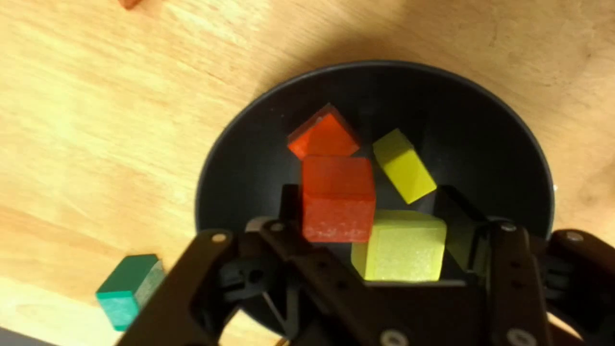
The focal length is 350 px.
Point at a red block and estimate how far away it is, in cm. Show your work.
Location: (338, 178)
Endpoints: (338, 156), (338, 241)
Apparent size = 241 − 156 = 85 px
Physical size ≈ 3.8 cm
Depth = focal length × physical size / apparent size = 350 × 3.8 / 85 = 15.6 cm
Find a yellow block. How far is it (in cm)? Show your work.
Location: (398, 159)
Endpoints: (388, 176), (418, 157)
Apparent size = √((418 − 388)² + (176 − 157)²) = 36 px
Physical size ≈ 1.8 cm
Depth = focal length × physical size / apparent size = 350 × 1.8 / 36 = 17.5 cm
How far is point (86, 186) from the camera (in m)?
0.250
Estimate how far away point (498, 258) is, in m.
0.097
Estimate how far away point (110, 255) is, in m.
0.277
